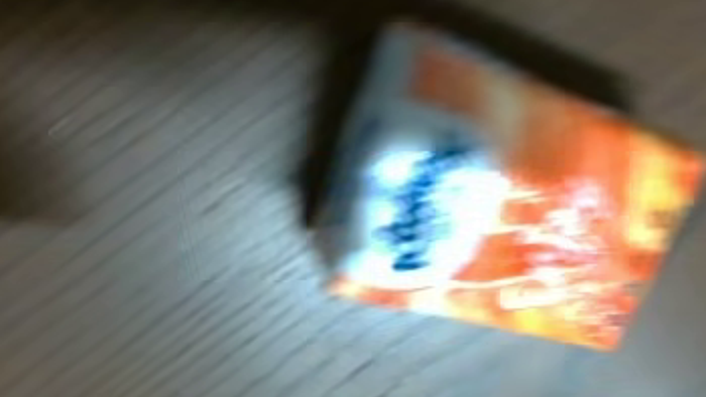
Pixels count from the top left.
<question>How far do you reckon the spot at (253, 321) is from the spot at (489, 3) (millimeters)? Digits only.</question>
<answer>90</answer>
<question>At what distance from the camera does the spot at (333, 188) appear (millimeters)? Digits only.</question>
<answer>140</answer>
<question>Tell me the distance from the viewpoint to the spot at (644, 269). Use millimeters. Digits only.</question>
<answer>141</answer>
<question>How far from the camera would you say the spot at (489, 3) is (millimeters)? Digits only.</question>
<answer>143</answer>
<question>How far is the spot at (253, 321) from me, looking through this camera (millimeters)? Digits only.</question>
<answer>156</answer>
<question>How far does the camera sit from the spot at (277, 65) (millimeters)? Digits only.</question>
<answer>138</answer>
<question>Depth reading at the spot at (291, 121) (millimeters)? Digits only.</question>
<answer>142</answer>
